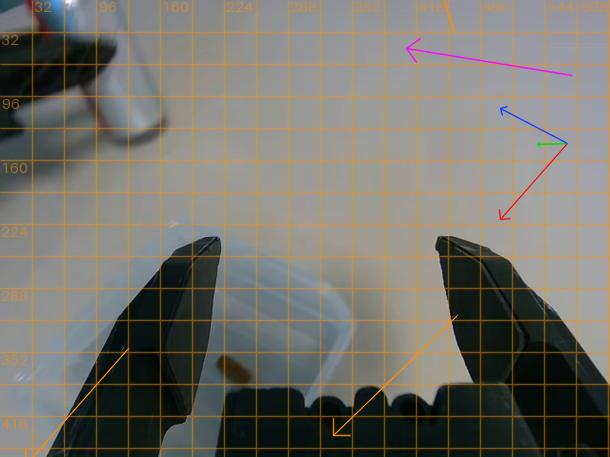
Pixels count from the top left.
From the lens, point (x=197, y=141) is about 0.32 m away.
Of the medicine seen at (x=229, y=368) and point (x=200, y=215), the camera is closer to the medicine seen at (x=229, y=368).
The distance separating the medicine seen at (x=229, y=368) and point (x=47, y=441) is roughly 0.09 m.
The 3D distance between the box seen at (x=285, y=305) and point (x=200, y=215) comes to 0.10 m.
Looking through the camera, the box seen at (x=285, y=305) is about 0.21 m away.
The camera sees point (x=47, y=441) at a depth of 0.17 m.
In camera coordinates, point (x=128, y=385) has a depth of 0.07 m.
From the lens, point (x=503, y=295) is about 0.09 m away.
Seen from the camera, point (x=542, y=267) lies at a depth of 0.20 m.
